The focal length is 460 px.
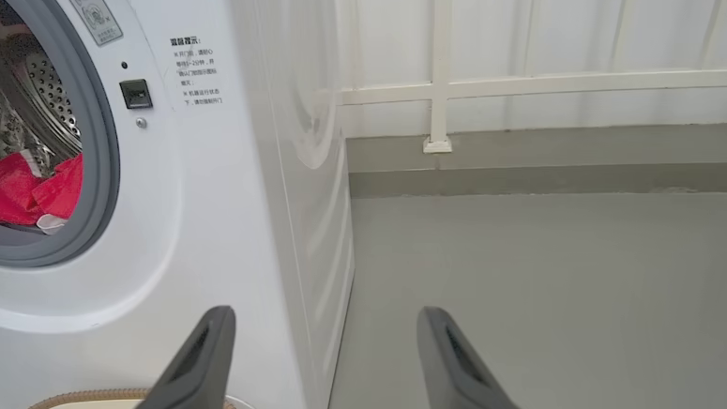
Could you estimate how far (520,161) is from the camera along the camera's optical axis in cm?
116.1

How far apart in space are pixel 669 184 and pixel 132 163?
3.742 ft

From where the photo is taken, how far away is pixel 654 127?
1.280m

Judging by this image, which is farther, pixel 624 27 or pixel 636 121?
pixel 636 121

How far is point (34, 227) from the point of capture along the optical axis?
1.678ft

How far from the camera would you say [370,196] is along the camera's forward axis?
1197mm

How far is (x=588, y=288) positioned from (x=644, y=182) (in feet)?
1.367

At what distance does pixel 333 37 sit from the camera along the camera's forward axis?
0.668 m

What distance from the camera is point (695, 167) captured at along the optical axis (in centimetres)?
108.7

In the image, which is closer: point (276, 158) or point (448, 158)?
point (276, 158)

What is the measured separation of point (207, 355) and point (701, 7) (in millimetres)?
1367

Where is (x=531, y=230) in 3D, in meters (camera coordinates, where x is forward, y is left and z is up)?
(1.013, -0.351, -0.058)

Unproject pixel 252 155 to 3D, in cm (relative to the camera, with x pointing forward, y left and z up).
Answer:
(36.2, 8.8, 3.9)

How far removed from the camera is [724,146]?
3.746 feet

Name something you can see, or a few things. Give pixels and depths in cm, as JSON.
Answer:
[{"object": "white railing", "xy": [554, 81], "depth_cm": 117.4}]

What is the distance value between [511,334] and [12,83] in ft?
2.841

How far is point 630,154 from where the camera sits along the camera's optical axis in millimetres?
1143

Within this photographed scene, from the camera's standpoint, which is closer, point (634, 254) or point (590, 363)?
point (590, 363)
